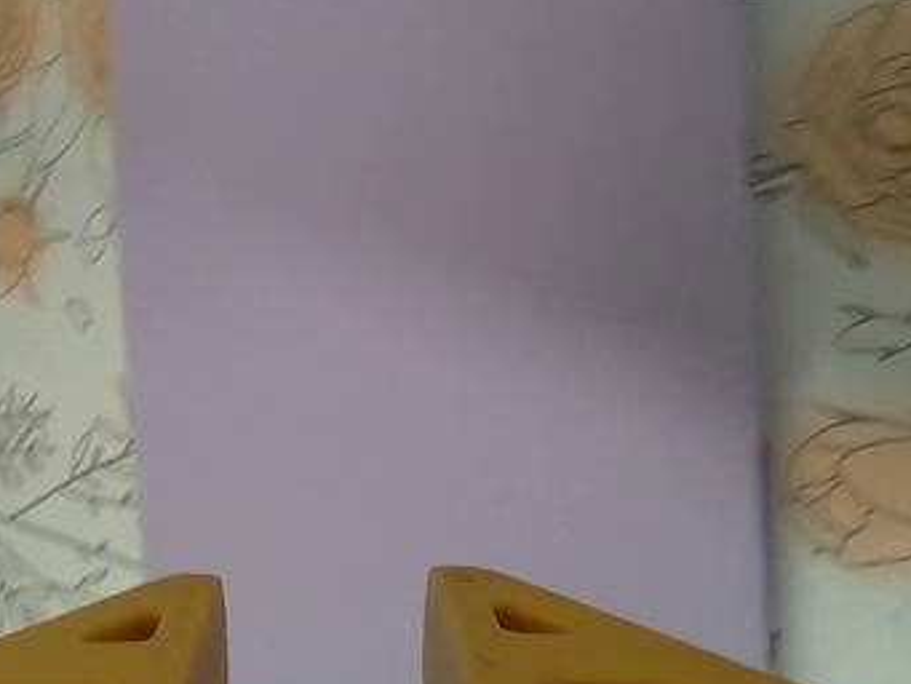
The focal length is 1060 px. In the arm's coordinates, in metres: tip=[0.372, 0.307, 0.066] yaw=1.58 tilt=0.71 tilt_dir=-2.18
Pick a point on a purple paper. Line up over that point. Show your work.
Purple paper: pixel (434, 41)
Spot straight below the gripper: (547, 485)
Offset right in the picture ≈ -0.015 m
Offset up in the picture ≈ 0.057 m
Picture right, in the arm's axes = (cos(yaw), sin(yaw)) = (cos(1.58), sin(1.58)) = (-0.009, 1.000)
Picture up, in the arm's axes = (-sin(yaw), cos(yaw)) = (-1.000, -0.009)
Move = offset right × picture right + offset up × picture up = -0.015 × (-0.009, 1.000) + 0.057 × (-1.000, -0.009) = (-0.057, -0.016) m
Goal = tip + move = (0.372, 0.307) + (-0.057, -0.016) = (0.315, 0.291) m
Length of the move = √((-0.057)² + (-0.016)²) = 0.059 m
Lined up already (within 0.02 m)? 0.059 ≥ 0.02, so no
